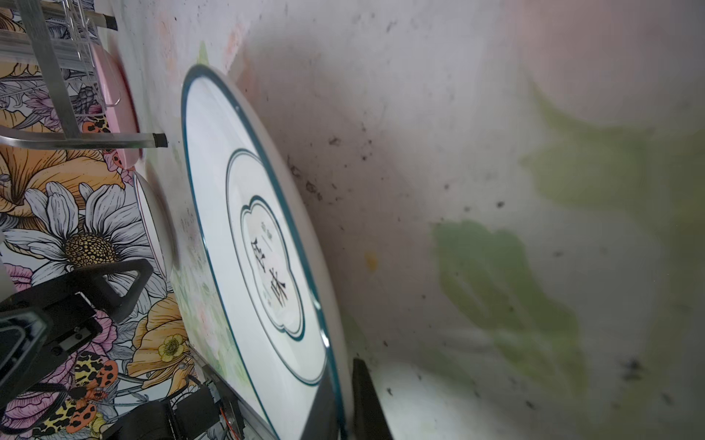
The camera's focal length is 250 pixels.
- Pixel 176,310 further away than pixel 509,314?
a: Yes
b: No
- a: Yes
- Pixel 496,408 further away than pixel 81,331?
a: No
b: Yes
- a: No
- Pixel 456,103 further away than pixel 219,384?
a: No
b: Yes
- a: No
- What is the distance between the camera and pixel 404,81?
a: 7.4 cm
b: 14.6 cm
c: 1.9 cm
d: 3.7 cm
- a: 7.4 cm
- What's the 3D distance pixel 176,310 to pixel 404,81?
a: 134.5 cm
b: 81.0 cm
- b: 81.0 cm
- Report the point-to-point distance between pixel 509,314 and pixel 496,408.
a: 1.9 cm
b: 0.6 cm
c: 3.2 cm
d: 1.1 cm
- c: 3.2 cm
